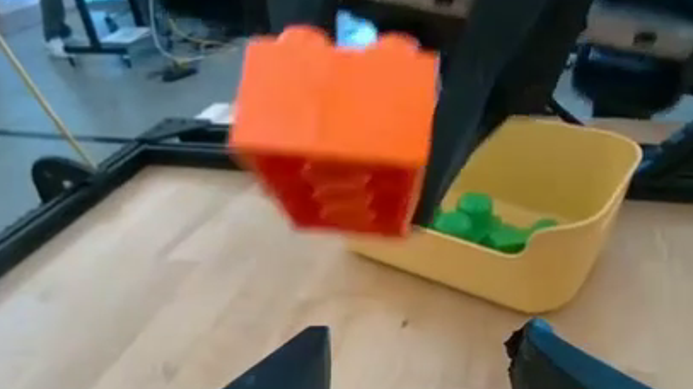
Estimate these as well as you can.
For the next grasp on the orange block at pixel (x=335, y=132), shift left or shift right?
Left
Looking at this photo, what's the depth of the orange block at pixel (x=335, y=132)?
3.6 in
What up/down adjustment of the end effector, in its own frame, centers it on the orange block at pixel (x=335, y=132)?
Up: 1.8 in
